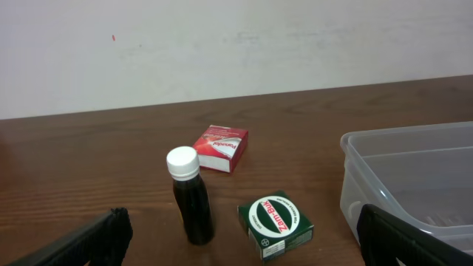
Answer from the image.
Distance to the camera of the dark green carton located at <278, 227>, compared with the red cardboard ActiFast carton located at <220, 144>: closer.
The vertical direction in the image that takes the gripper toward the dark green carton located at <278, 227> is down.
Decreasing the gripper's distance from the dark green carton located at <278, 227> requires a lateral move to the right.
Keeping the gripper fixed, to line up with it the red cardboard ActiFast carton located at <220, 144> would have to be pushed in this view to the right.
